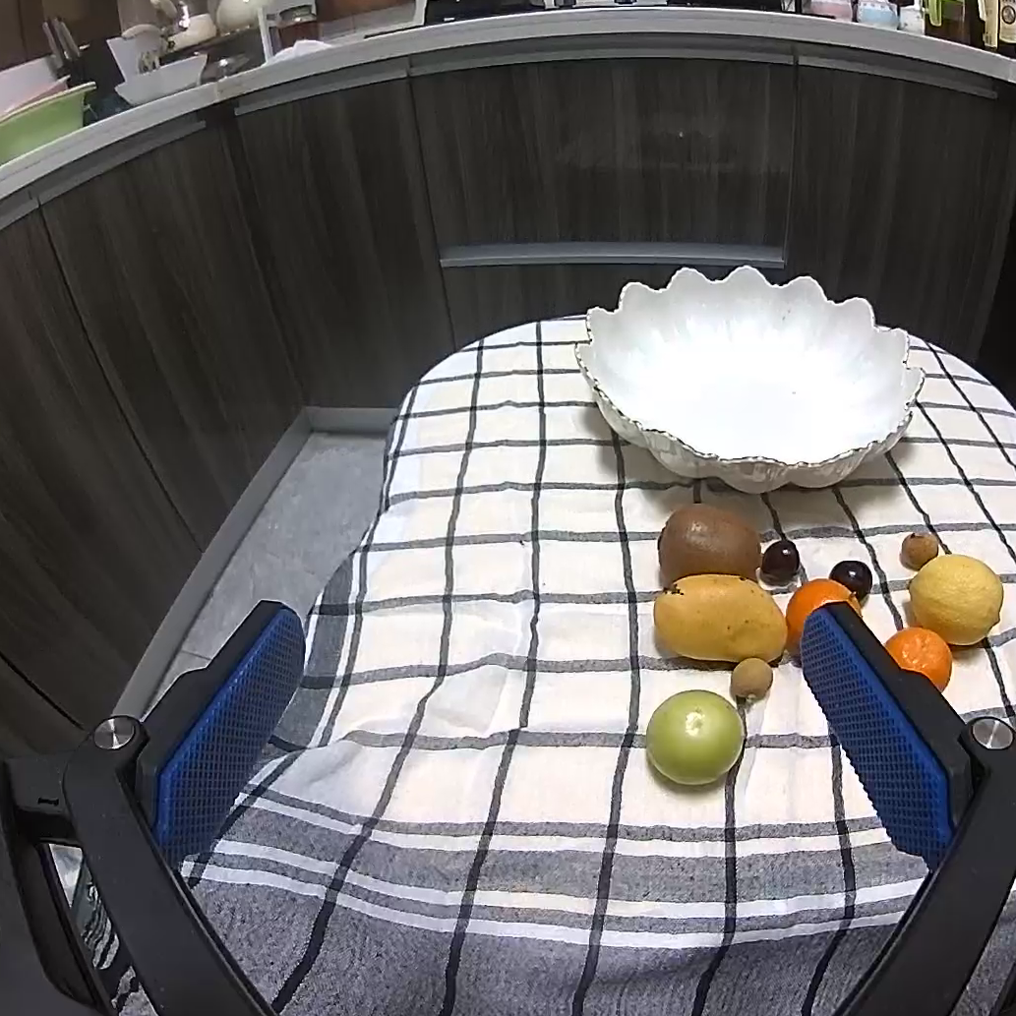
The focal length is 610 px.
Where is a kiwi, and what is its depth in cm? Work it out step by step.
Position in the image: (698, 540)
Edge pixels: (658, 546), (759, 539)
Size in pixels = sqrt((759 - 658)^2 + (546 - 539)^2) = 101 px
Real size ≈ 6.1 cm
Depth = focal length * real size / size in pixels = 610 * 6.1 / 101 = 36.8 cm
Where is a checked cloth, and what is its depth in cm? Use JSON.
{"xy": [452, 851], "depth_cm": 24.1}
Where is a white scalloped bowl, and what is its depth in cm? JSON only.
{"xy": [758, 385], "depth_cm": 52.2}
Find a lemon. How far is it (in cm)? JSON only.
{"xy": [955, 593], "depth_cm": 28.5}
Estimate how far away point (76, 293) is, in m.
0.63
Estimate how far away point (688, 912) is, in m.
0.21
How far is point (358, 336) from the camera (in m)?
1.14
